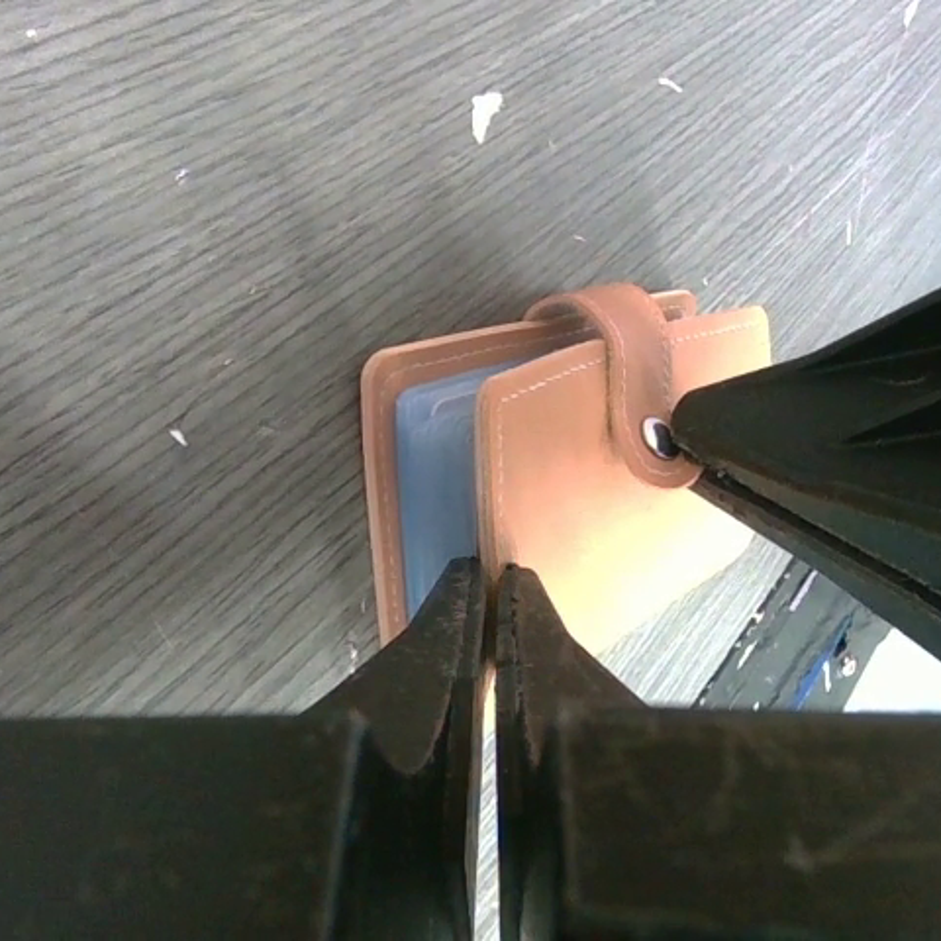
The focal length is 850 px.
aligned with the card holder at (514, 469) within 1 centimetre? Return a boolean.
false
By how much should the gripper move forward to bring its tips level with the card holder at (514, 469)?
0.7 centimetres
